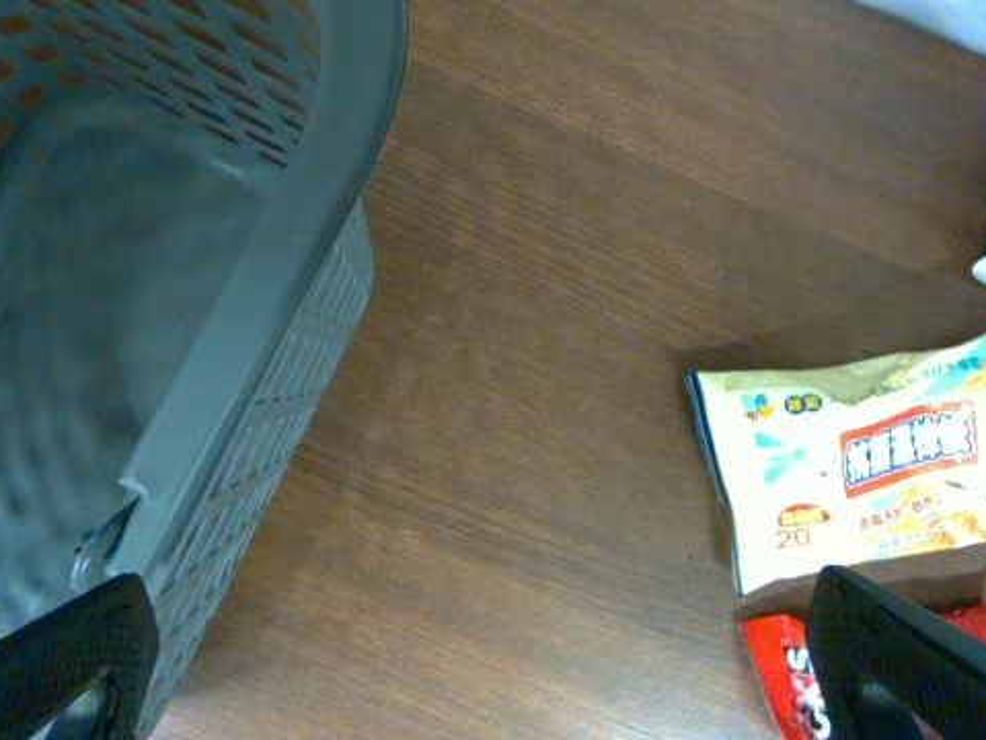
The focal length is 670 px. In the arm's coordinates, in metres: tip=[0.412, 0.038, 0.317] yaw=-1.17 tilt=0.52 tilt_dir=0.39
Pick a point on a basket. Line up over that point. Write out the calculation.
Basket: pixel (77, 309)
Where the gripper would land: (483, 458)
Offset right in the image ≈ -0.247 m
Offset up in the image ≈ 0.089 m
Image right, in the arm's axes = (cos(yaw), sin(yaw)) = (cos(-1.17), sin(-1.17)) = (0.390, -0.921)
Image up, in the arm's axes = (-sin(yaw), cos(yaw)) = (0.921, 0.390)
Move = offset right × image right + offset up × image up = -0.247 × (0.390, -0.921) + 0.089 × (0.921, 0.390) = (-0.014, 0.262) m
Goal = tip + move = (0.412, 0.038) + (-0.014, 0.262) = (0.398, 0.300) m
Length of the move = √((-0.014)² + 0.262²) = 0.262 m
Already lined up (within 0.02 m)? 0.262 ≥ 0.02, so no
